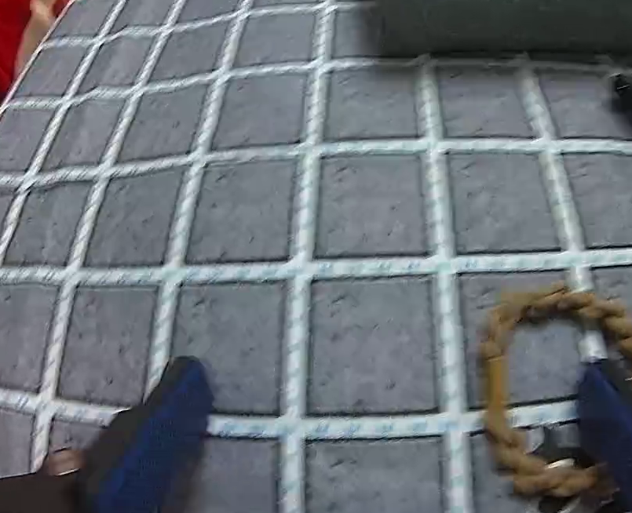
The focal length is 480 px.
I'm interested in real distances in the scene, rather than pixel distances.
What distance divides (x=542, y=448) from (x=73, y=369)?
0.433 feet

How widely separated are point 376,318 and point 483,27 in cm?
11.6

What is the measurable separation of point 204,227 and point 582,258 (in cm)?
11.4

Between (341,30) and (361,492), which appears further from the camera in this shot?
(341,30)

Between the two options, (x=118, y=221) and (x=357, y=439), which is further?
(x=118, y=221)

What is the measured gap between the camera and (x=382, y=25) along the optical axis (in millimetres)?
161

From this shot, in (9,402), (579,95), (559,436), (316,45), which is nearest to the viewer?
(559,436)

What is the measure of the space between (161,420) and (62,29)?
22.9 cm

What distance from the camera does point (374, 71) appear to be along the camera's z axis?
17.1cm

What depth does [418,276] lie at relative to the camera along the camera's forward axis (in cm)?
13.0

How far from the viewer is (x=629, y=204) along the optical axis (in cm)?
13.1

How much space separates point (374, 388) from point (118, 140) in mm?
132

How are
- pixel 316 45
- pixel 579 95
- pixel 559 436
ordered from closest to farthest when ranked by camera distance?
pixel 559 436, pixel 579 95, pixel 316 45

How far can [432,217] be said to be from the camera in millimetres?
138

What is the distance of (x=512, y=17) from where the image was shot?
0.503 ft

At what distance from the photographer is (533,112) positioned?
153 millimetres

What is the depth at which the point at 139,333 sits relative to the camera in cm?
13.4

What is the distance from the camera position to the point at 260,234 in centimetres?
14.4

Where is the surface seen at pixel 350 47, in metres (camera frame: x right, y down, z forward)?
(0.012, -0.083, 0.180)

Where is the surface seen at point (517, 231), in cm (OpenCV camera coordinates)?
(5.9, -0.7, 13.3)

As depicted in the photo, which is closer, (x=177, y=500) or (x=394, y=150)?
(x=177, y=500)

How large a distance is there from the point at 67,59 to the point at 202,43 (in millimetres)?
78

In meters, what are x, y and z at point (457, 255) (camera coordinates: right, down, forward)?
(0.039, 0.000, 0.132)
